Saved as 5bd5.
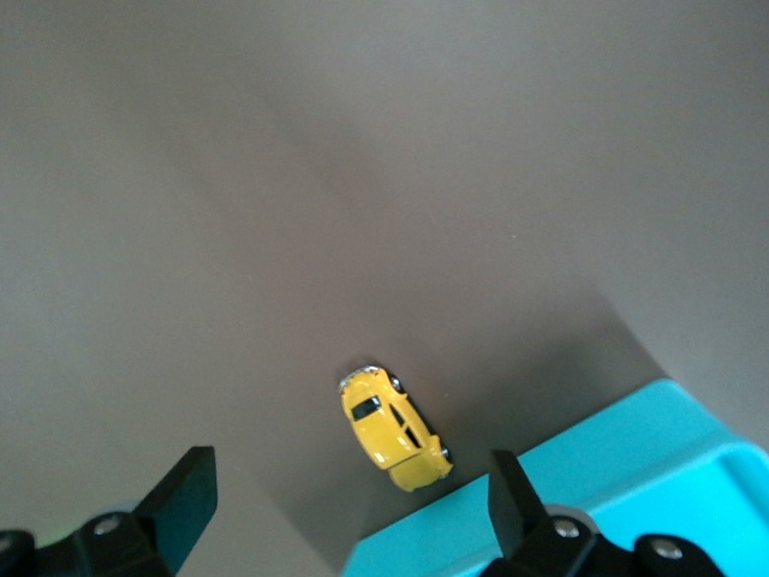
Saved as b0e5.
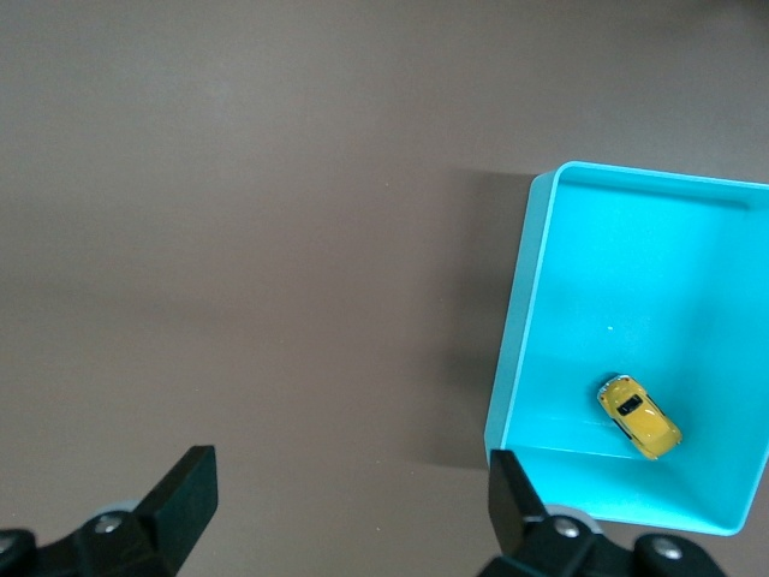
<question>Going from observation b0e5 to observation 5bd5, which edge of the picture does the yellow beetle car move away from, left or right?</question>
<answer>right</answer>
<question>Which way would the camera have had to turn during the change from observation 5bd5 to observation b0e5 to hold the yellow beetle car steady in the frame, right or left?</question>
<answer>right</answer>
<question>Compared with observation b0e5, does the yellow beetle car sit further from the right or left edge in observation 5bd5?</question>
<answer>right</answer>
